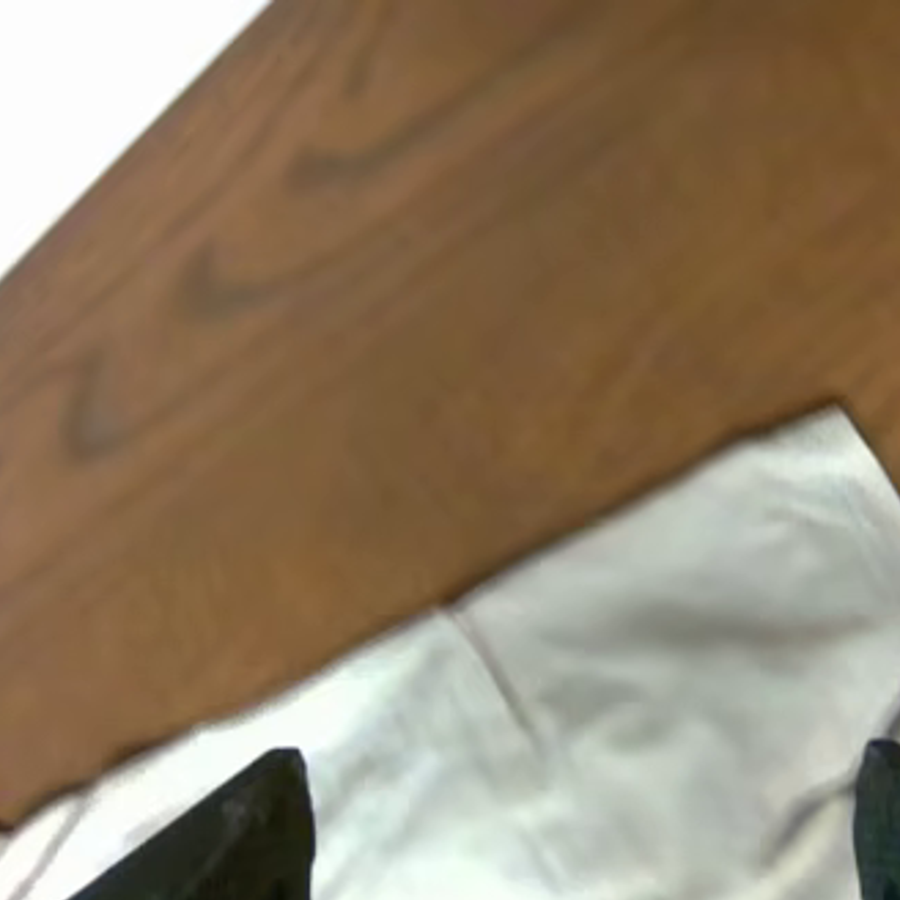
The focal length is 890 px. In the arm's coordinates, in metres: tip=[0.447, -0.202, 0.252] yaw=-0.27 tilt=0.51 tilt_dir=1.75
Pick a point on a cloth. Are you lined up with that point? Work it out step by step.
Cloth: pixel (580, 744)
Going straight down, the gripper lands at: (735, 600)
Gap right in the image ≈ -0.061 m
Gap up in the image ≈ -0.060 m
Image right, in the arm's axes = (cos(yaw), sin(yaw)) = (cos(-0.27), sin(-0.27)) = (0.964, -0.267)
Image up, in the arm's axes = (-sin(yaw), cos(yaw)) = (0.267, 0.964)
Move = gap right × image right + gap up × image up = -0.061 × (0.964, -0.267) + (-0.060) × (0.267, 0.964) = (-0.075, -0.042) m
New position = tip + move = (0.447, -0.202) + (-0.075, -0.042) = (0.372, -0.244) m
Distance to move = √((-0.075)² + (-0.042)²) = 0.086 m
Lined up (within 0.02 m)? 0.086 ≥ 0.02, so no
